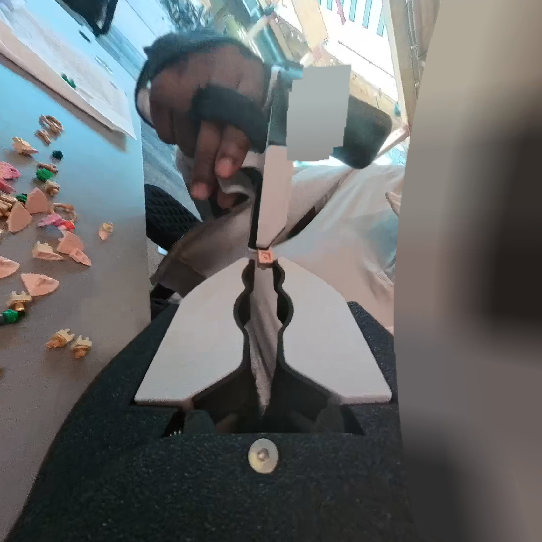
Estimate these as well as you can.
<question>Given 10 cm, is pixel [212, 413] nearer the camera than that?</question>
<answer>yep</answer>
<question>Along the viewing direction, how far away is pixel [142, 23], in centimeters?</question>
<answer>approximately 365.3 cm</answer>
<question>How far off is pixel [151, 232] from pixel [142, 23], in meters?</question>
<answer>approximately 5.046 m</answer>
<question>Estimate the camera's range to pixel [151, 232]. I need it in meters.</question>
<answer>approximately 0.342 m</answer>
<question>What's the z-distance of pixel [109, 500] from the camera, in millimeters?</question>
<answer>approximately 42 mm</answer>
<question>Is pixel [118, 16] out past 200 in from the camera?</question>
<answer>nope</answer>
